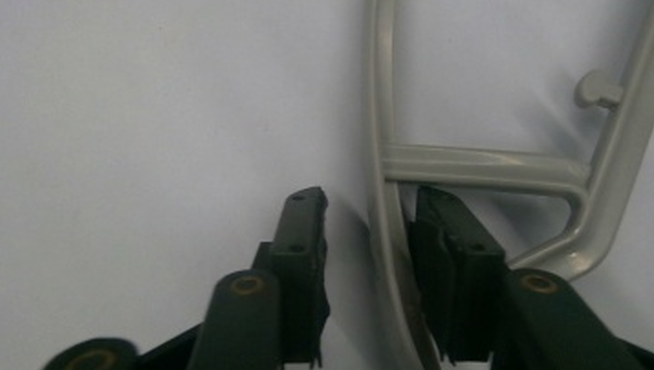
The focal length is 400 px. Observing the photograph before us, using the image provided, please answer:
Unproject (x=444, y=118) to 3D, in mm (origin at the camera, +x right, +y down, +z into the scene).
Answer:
(35, -20, 119)

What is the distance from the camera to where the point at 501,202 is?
114 millimetres

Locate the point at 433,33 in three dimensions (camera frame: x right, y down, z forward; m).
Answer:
(0.033, -0.047, 0.124)

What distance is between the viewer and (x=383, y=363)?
10.6cm

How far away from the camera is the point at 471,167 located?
8.7 cm

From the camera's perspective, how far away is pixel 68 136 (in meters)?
0.120

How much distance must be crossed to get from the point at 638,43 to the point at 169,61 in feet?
0.458

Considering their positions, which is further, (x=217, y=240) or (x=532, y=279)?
(x=217, y=240)

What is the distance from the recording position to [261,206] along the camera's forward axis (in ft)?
0.377

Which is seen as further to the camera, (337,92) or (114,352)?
(337,92)

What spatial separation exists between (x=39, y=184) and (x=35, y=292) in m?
0.031

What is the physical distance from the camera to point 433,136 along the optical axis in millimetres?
118

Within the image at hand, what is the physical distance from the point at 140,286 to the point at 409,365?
0.249 ft

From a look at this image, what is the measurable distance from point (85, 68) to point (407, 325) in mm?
120

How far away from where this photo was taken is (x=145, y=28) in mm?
127

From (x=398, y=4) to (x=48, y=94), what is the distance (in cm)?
11.2

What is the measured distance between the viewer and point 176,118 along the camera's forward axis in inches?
4.76

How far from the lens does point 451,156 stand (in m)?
0.086

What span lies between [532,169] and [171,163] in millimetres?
99

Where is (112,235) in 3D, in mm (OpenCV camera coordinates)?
(-61, 14, 114)
